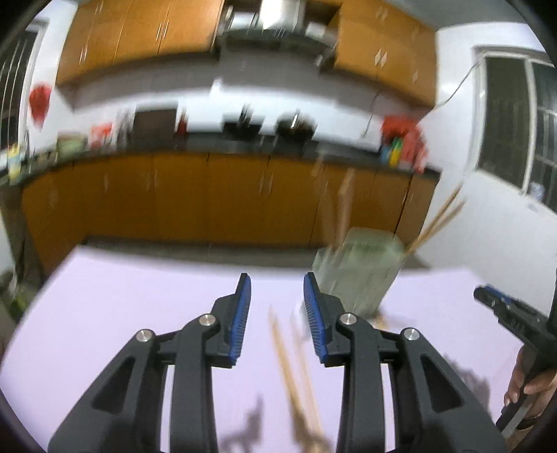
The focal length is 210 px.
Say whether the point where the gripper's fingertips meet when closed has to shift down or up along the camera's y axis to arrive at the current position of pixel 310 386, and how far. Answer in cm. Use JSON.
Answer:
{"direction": "down", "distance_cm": 18.1}

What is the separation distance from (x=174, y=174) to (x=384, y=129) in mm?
1918

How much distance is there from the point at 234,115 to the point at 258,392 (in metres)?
1.871

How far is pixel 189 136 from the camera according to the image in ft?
5.315

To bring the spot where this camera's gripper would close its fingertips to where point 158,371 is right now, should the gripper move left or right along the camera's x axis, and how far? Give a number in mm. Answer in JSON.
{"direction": "left", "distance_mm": 40}

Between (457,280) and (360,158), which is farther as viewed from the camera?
(360,158)

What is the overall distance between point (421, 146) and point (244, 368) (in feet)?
6.895

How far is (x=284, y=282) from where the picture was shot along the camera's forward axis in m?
0.422

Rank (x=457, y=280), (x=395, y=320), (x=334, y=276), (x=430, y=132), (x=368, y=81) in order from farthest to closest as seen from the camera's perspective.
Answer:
(x=430, y=132) → (x=368, y=81) → (x=457, y=280) → (x=395, y=320) → (x=334, y=276)

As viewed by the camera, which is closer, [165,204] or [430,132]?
[165,204]

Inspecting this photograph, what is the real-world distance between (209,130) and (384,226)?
67.96 inches

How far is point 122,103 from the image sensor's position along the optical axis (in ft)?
4.422

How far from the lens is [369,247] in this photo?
0.331 metres

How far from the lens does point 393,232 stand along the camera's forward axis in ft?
5.696

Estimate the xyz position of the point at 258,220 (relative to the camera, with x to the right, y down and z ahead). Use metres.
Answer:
(-0.136, -0.051, 1.485)

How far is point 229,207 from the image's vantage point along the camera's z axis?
55.48 inches

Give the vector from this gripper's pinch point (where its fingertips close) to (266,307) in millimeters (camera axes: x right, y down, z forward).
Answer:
(-19, 106, 229)

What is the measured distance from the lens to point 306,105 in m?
1.677

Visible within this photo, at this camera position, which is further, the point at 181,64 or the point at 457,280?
the point at 181,64

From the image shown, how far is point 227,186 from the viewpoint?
4.402 feet

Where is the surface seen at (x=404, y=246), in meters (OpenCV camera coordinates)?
(1.249, 0.189, 1.849)

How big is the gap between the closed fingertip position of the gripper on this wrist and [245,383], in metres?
0.200

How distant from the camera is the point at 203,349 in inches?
2.31

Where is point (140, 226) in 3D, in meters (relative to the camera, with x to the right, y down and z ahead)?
(-1.020, -0.006, 1.357)

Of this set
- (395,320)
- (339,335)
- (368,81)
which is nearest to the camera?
(339,335)

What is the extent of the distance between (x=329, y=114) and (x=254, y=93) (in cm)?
70.9

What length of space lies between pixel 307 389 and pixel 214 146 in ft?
4.362
